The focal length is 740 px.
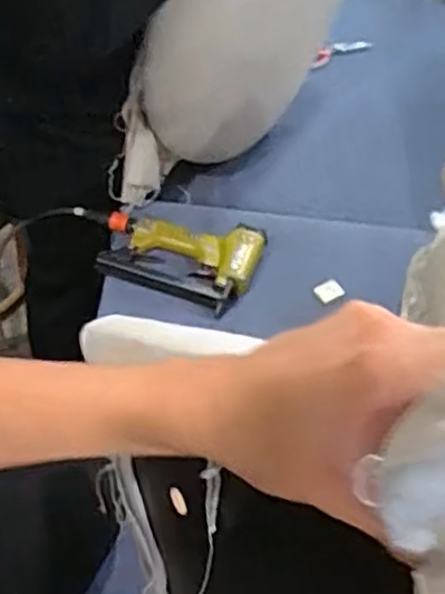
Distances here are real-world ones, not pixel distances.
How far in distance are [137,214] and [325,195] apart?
1.039 ft

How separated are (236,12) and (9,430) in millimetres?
647

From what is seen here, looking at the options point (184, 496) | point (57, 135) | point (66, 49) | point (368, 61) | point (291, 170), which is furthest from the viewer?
point (368, 61)

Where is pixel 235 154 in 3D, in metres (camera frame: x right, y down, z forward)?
(0.019, -0.218, 1.111)

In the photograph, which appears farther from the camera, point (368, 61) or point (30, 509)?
point (368, 61)

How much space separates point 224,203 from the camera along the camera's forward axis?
1.097 meters

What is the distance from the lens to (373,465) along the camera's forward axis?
0.891 ft

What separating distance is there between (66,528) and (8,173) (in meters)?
0.563

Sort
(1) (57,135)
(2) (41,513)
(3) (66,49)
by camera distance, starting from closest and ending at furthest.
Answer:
1. (2) (41,513)
2. (3) (66,49)
3. (1) (57,135)

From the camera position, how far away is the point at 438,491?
25.5cm

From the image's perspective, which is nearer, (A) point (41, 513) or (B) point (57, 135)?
(A) point (41, 513)

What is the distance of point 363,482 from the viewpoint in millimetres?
274

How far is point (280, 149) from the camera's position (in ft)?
3.862

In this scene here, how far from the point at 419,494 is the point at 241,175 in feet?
2.946

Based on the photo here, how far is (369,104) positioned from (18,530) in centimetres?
93.1

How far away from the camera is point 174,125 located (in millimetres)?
934

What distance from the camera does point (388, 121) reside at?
1248 millimetres

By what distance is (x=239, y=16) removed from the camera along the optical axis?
0.850m

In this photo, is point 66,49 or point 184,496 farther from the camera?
point 66,49

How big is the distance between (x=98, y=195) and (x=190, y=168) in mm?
140

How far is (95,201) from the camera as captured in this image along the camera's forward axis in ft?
3.494

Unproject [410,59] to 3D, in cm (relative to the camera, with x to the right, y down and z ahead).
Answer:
(33.7, -42.8, 132.3)

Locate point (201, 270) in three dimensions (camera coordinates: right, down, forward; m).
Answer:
(-0.029, -0.036, 0.952)
